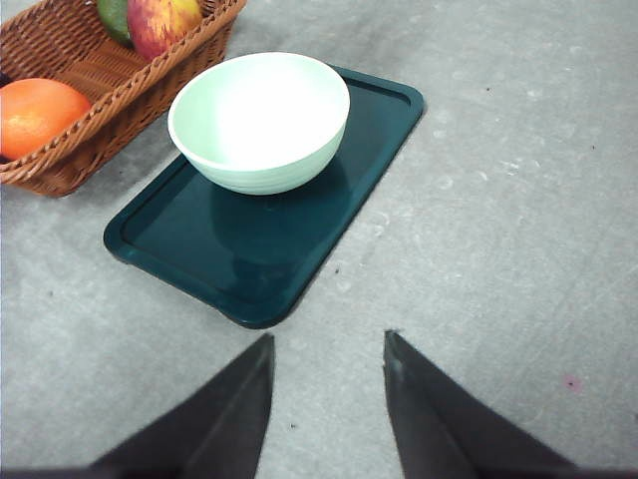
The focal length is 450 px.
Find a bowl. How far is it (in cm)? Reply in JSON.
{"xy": [257, 122], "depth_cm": 38.5}
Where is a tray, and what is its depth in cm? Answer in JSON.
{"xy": [244, 253], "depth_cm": 32.9}
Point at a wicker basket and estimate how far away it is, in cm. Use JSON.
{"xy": [56, 40], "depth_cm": 46.2}
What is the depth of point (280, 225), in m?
0.343
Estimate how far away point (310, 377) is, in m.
0.277
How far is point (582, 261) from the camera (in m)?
0.312
